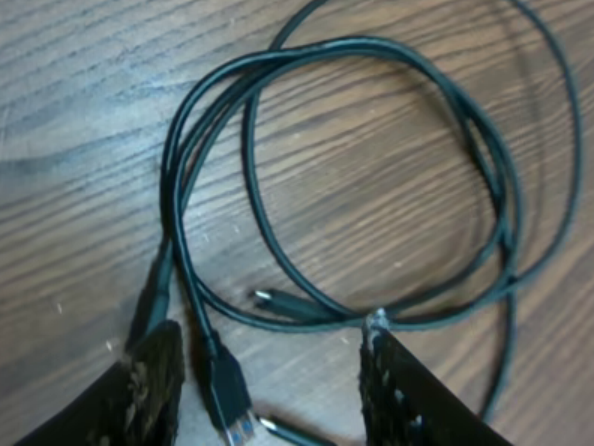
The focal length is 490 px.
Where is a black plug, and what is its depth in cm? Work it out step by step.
Location: (222, 380)
Endpoints: (204, 397), (245, 384)
Apparent span = √((245 - 204)² + (397 - 384)²) = 43 px
Actual span ≈ 1.6 cm
Depth = focal length · actual span / apparent span = 490 · 1.6 / 43 = 18.2 cm
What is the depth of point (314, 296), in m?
0.208
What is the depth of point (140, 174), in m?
0.191
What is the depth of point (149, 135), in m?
0.194
